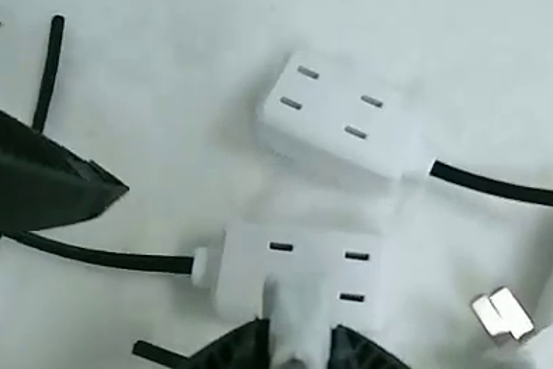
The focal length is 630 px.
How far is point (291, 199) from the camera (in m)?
0.202
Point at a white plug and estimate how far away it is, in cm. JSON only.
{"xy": [261, 252], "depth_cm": 18.6}
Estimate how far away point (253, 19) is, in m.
0.219
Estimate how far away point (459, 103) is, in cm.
21.4
